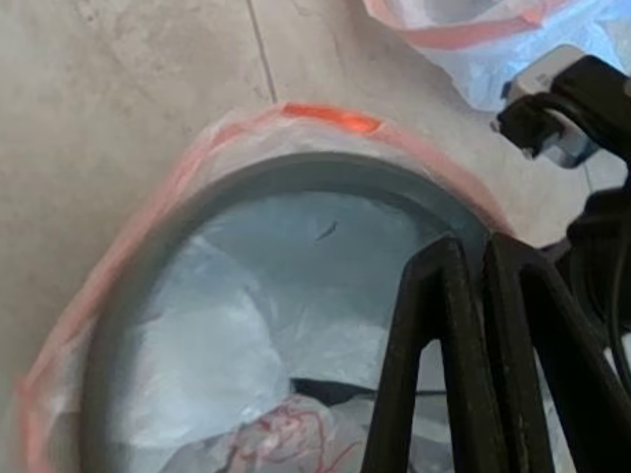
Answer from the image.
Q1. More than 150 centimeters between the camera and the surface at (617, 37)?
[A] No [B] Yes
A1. A

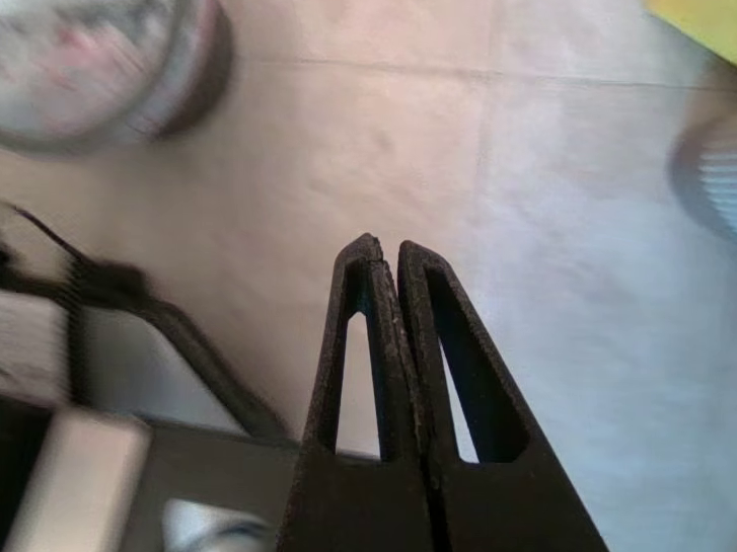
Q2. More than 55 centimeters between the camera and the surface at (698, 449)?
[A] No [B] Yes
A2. B

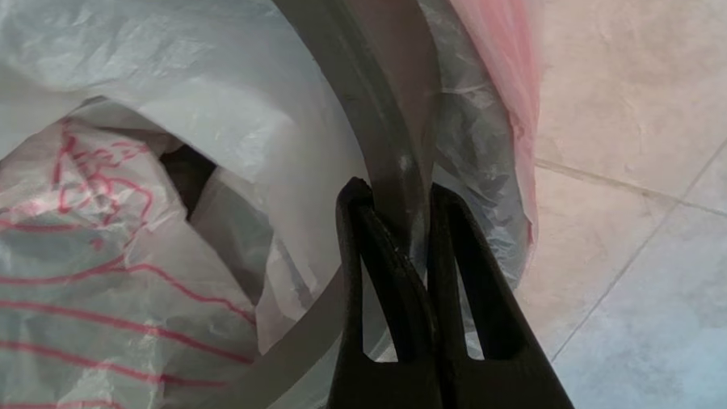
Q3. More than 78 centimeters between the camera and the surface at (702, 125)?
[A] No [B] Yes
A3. A

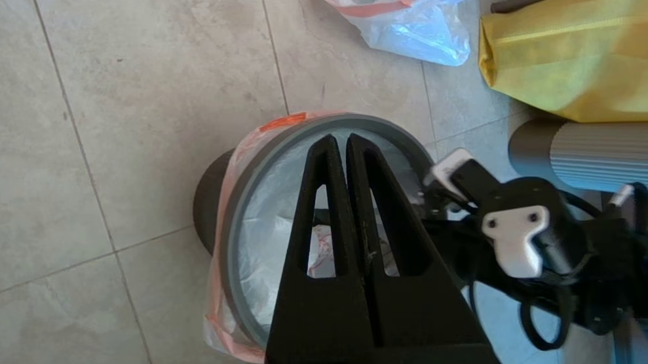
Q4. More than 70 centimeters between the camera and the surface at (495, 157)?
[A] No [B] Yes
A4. B

